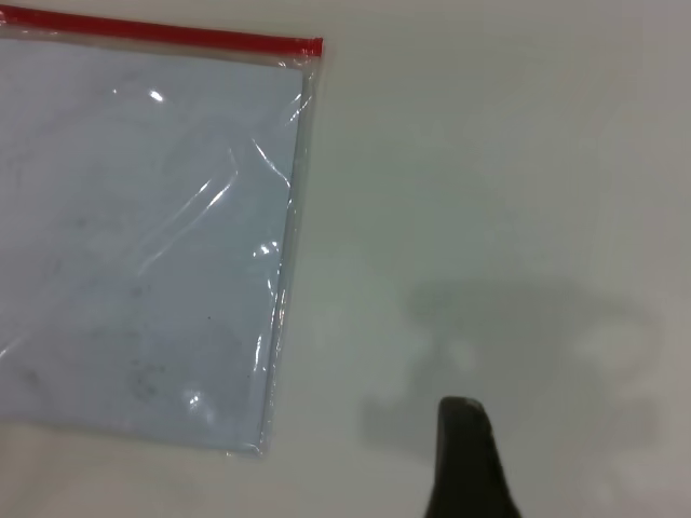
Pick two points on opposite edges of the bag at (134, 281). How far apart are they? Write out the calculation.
Actual span: about 23.6 cm
Edge pixels: (119, 433), (161, 25)
Span in pixels = sqrt((161 - 119)^2 + (433 - 25)^2) = 410 px
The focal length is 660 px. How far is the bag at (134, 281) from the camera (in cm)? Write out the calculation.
Depth = focal length * actual span / span in pixels = 660 * 23.6 / 410 = 38.0 cm
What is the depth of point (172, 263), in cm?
37.5
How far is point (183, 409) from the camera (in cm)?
36.8
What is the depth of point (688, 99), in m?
0.376
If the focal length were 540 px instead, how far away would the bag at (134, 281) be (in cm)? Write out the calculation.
Depth = focal length * actual span / span in pixels = 540 * 23.6 / 410 = 31.1 cm
